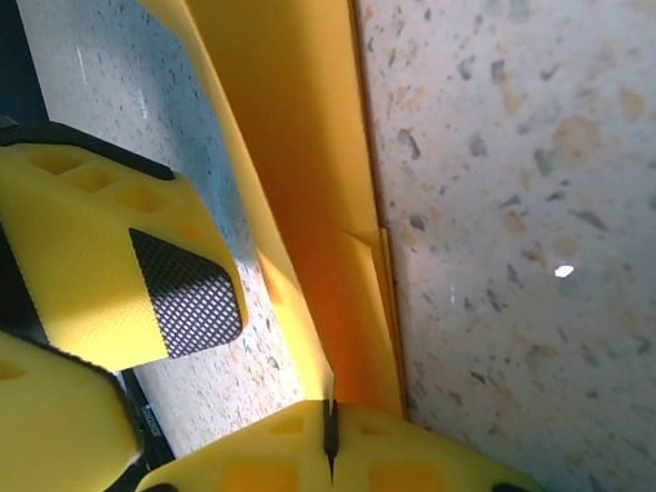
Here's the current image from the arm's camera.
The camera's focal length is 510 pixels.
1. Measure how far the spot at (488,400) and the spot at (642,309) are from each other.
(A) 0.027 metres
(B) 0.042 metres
A
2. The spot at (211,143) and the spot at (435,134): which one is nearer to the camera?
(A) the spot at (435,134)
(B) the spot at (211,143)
A
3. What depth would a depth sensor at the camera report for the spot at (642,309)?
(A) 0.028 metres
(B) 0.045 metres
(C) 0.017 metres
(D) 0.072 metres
B
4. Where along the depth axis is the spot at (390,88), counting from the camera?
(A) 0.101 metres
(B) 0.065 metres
B
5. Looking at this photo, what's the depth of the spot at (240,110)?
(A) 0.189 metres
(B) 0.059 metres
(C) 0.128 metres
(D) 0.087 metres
D
